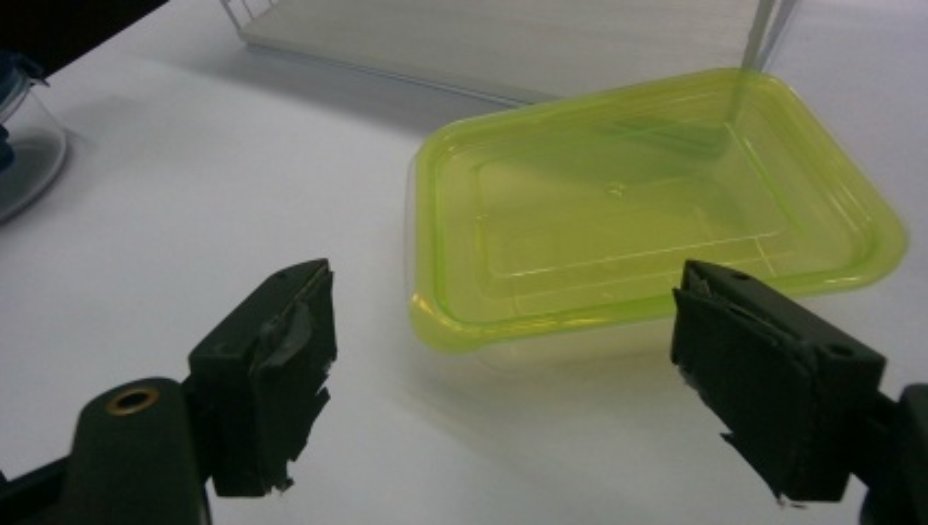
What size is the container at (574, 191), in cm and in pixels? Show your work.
Real size ≈ 15.1 cm
Edges: (410, 260), (859, 171)
Size in the image = √((859 - 410)² + (260 - 171)²) = 458 px
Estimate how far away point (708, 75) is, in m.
0.20
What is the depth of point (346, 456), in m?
0.18
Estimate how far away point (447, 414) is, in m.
0.19
